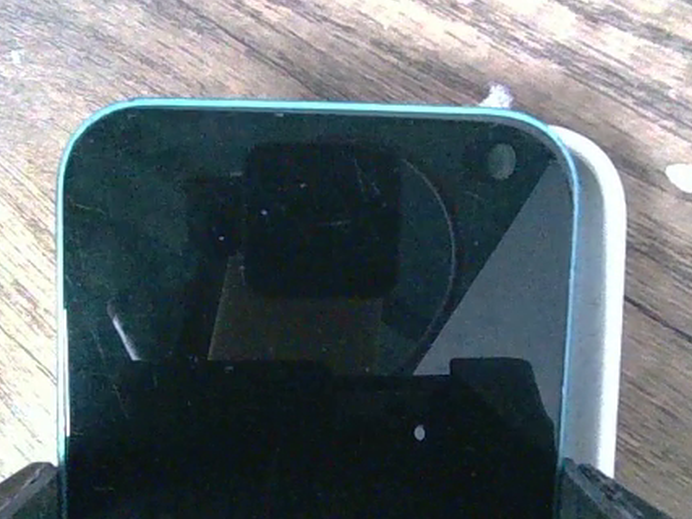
Operator: From where this photo was taken, how far away is the point at (375, 339)? In metres, please. Roughly is fine.
Robot: 0.09 meters.
Operator: distance camera the point at (532, 245)
In metres, please. Roughly is fine.
Robot: 0.09 meters.
Operator: More than 0.21 meters between the camera and the point at (362, 331)? Return a boolean.
Robot: False
